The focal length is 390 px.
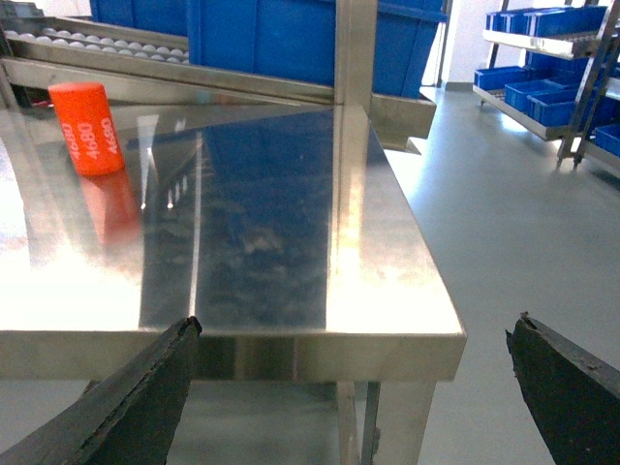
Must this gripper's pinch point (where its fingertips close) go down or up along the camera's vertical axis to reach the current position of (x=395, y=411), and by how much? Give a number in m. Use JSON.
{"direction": "down", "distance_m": 0.088}

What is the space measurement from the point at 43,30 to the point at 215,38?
617 mm

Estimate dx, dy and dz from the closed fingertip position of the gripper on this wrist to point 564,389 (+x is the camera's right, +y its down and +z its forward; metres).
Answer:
(0.042, 0.008, -0.021)

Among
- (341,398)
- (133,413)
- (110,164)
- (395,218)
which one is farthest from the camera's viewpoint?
(341,398)

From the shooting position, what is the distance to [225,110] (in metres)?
0.650

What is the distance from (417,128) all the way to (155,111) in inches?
18.95

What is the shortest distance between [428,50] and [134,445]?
795 mm

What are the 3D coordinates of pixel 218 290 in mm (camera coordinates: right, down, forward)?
(-60, 30, 238)

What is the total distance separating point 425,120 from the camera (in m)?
0.758

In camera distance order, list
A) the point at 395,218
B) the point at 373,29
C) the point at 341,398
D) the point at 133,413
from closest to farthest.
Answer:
the point at 133,413 < the point at 395,218 < the point at 373,29 < the point at 341,398

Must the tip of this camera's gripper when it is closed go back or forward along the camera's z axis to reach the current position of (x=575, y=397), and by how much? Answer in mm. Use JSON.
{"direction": "back", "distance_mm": 24}

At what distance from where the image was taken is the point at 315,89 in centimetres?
72.9

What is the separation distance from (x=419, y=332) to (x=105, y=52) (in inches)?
30.84

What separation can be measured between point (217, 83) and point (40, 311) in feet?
1.966

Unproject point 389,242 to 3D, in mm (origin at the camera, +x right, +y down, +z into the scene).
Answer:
(53, 1, 285)

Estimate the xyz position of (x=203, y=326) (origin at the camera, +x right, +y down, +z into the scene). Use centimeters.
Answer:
(-6.2, 4.7, 21.5)

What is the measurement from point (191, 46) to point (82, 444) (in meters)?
0.808

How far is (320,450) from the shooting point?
97.6cm

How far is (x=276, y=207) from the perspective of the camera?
342 mm

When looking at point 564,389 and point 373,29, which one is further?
point 373,29

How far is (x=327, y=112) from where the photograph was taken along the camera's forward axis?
64.8 cm

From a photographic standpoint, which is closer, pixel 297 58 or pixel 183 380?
pixel 183 380

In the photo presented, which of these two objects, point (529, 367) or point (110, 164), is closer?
point (529, 367)

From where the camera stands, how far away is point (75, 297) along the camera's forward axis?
0.770 ft

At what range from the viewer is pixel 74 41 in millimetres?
940

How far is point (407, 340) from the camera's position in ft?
0.692

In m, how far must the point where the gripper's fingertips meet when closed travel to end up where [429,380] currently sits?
0.148
